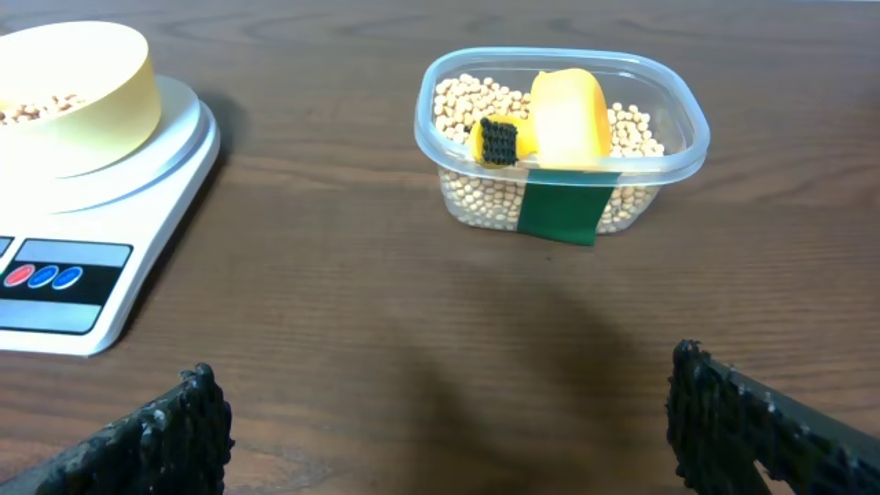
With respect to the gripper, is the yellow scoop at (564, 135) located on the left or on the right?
right
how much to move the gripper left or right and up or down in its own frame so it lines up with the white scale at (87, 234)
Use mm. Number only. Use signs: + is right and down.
-205, 30
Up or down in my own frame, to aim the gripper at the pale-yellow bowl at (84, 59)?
up
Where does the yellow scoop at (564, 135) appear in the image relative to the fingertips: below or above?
above
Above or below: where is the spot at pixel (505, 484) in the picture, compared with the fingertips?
below
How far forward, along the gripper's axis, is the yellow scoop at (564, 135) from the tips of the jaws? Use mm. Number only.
160
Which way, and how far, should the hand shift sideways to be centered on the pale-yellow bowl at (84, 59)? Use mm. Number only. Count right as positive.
-243
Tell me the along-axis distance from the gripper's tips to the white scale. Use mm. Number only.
164
